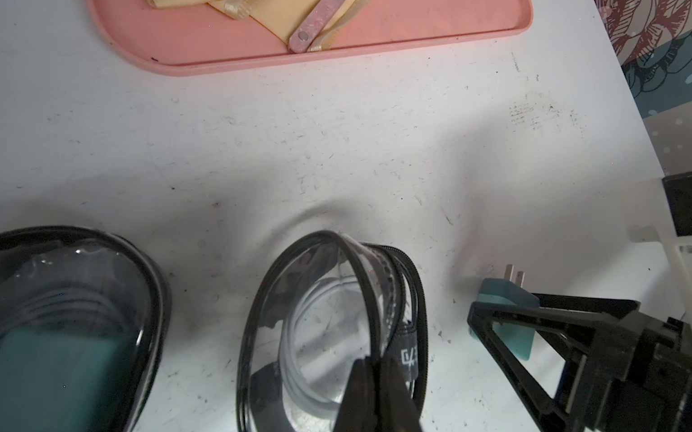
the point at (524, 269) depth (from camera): 26.1 centimeters.
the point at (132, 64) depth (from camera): 17.8 centimeters.
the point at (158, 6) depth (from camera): 17.2 centimeters.
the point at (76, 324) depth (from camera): 13.1 centimeters.
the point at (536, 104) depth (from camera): 30.2 centimeters.
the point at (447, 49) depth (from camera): 26.8 centimeters.
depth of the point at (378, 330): 9.4 centimeters.
